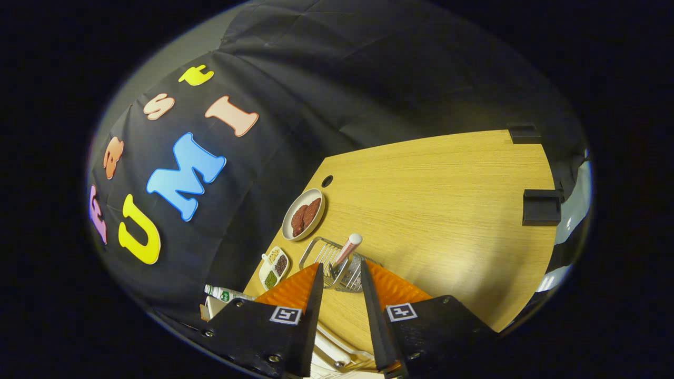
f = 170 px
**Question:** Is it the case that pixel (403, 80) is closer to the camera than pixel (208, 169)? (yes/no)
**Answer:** yes

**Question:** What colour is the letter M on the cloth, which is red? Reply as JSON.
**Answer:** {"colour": "blue", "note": "The letter M is blue, not red."}

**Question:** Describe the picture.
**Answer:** A two-fingered gripper with orange pads reaches toward a wooden table holding a plate of reddish-brown food, a wire rack and a small divided dish, with colourful letters on a black cloth beside it.

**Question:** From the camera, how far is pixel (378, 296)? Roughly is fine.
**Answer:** 0.08m

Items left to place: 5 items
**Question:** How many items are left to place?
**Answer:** There are 5 items left to place.

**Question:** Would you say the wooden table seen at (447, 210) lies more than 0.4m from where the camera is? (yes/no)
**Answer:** no

